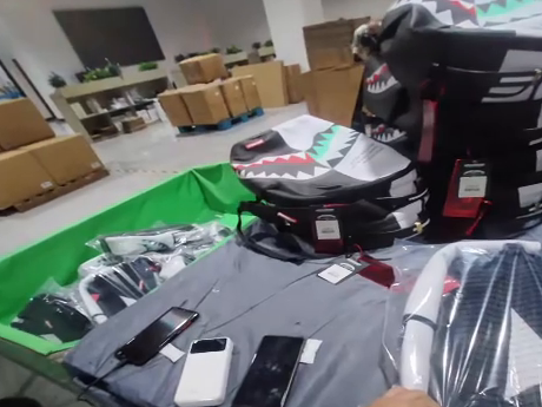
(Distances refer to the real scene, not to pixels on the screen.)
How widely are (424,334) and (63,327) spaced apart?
148.2 cm

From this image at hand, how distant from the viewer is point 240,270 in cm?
83.5

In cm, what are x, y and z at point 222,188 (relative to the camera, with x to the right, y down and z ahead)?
(-33.4, -11.0, 272.0)

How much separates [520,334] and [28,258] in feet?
6.711

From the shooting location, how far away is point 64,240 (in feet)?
6.569

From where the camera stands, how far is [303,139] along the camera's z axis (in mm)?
1076

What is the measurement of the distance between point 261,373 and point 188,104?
6498 millimetres

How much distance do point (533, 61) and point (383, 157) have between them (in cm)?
33.9

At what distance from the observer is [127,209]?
2294 mm

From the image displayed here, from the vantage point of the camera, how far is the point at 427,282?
557 millimetres

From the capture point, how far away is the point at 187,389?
1.648ft

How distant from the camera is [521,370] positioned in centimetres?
37.3

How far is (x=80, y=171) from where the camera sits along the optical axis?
4836 millimetres

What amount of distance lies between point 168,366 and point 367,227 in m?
0.519

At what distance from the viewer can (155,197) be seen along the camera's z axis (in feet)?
8.107

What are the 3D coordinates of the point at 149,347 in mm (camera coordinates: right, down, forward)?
(-225, 350, 633)

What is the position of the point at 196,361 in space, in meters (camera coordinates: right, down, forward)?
(-0.124, 0.344, 0.558)
